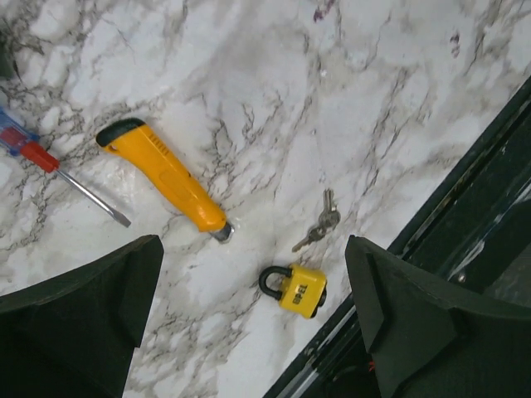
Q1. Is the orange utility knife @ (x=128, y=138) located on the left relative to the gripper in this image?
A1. yes

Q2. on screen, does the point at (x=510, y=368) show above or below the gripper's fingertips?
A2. The point at (x=510, y=368) appears below the gripper's fingertips in the picture.

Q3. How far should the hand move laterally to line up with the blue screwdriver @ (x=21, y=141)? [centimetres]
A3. 18.0 centimetres to the left.

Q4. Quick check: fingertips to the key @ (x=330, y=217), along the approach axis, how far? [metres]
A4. Something like 0.121 metres.

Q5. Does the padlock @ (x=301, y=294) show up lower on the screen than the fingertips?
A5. Yes.

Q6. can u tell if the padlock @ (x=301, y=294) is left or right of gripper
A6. Right.

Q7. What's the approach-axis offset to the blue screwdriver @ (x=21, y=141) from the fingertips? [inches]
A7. The blue screwdriver @ (x=21, y=141) is 4.4 inches ahead.

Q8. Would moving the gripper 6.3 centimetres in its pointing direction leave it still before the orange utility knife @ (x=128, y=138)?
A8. yes

